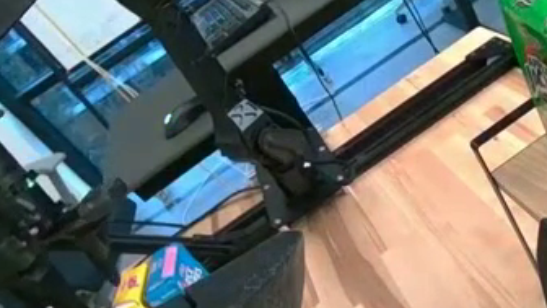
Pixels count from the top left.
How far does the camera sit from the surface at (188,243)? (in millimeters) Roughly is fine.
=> 790
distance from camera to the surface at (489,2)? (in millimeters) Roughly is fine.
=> 2904
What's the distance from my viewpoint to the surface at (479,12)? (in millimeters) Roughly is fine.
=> 2888
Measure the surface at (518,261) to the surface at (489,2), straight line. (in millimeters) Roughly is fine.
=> 2805
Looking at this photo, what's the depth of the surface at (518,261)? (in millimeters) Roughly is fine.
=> 486
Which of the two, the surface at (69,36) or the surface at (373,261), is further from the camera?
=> surface at (69,36)
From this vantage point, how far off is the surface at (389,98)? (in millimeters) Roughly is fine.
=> 894
